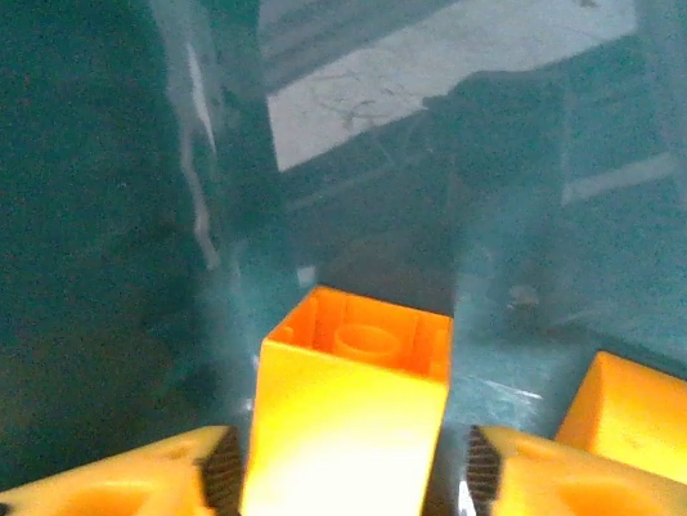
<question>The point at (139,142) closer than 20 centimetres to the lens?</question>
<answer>Yes</answer>
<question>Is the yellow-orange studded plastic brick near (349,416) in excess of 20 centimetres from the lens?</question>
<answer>No</answer>
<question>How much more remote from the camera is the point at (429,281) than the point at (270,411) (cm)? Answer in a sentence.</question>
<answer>I'd say 2.1 centimetres.</answer>
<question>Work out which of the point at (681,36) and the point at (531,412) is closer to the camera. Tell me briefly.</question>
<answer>Looks like the point at (681,36).</answer>
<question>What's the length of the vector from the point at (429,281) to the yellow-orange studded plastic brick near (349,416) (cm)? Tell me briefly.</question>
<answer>Best guess: 3.8 centimetres.</answer>
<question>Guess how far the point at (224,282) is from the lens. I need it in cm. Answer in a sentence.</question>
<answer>That's 12.3 centimetres.</answer>
